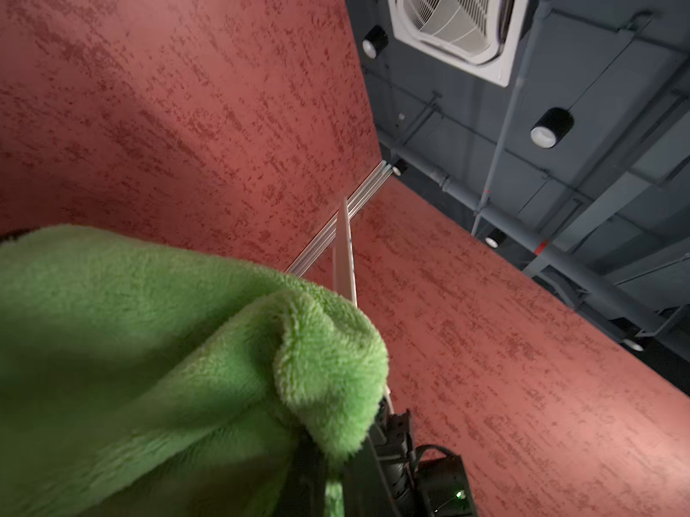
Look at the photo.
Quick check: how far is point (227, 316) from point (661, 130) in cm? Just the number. 321.4
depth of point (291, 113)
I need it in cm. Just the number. 51.8
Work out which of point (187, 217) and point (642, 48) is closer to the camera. point (187, 217)
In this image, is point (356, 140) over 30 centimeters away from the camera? yes
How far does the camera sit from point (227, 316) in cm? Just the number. 8.3
